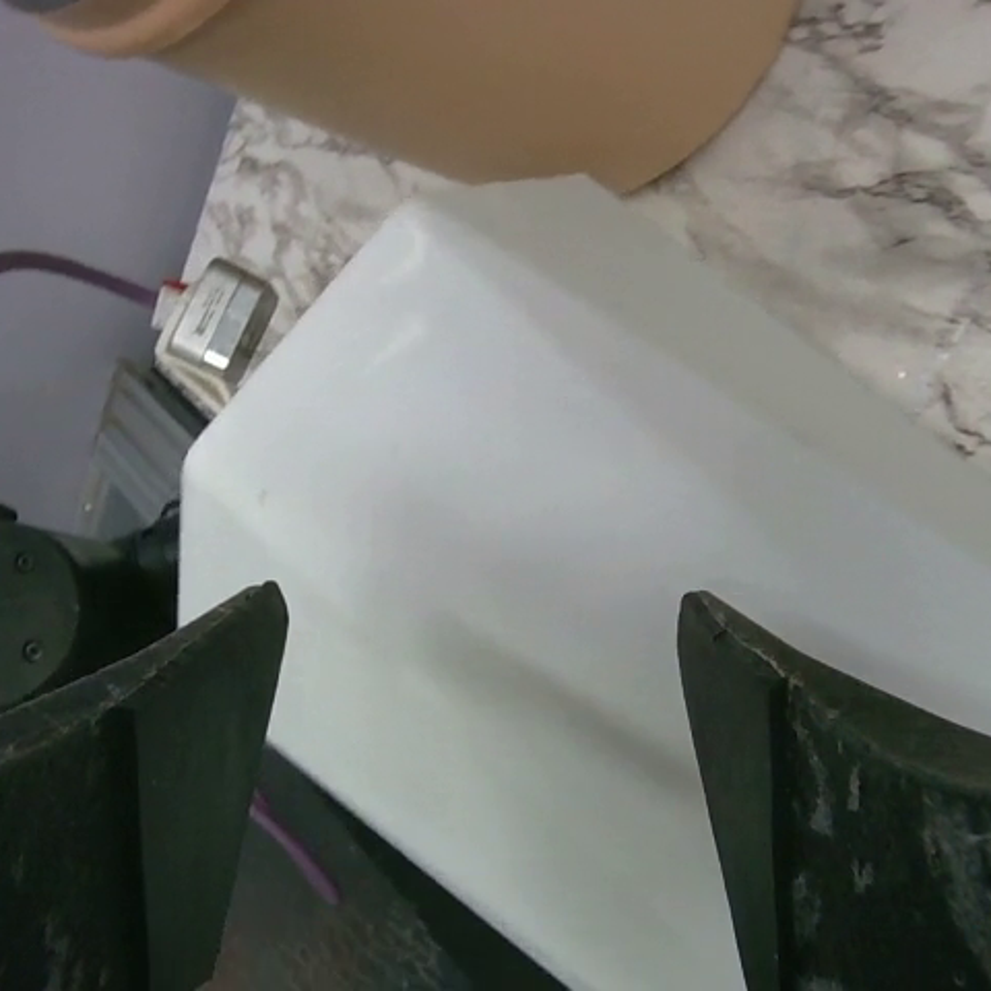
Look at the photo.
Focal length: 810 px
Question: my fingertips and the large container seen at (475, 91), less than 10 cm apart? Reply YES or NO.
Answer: NO

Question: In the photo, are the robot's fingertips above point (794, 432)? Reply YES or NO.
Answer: NO

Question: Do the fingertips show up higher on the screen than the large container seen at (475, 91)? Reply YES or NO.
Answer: NO

